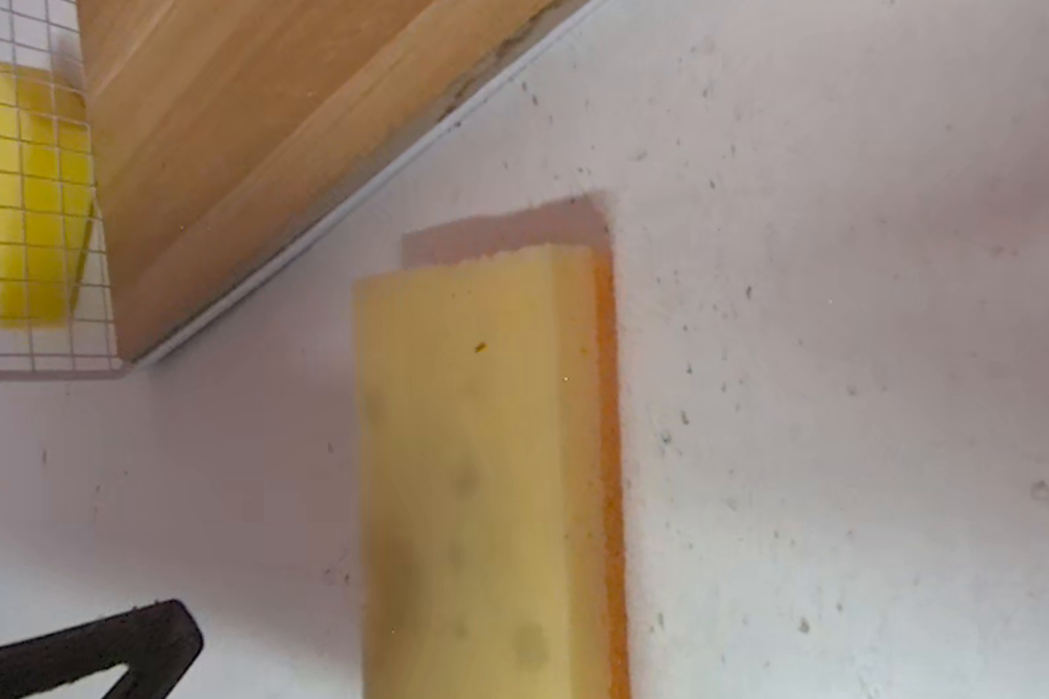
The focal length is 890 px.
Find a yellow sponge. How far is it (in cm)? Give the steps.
Location: (29, 279)
Edge pixels: (7, 325), (51, 74)
Apparent size = sqrt((51 - 7)^2 + (325 - 74)^2) = 255 px
Actual size: about 9.9 cm
Depth = focal length * actual size / apparent size = 890 * 9.9 / 255 = 34.6 cm
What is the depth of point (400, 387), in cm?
21.4
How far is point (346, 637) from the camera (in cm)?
25.8
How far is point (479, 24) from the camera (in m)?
0.213
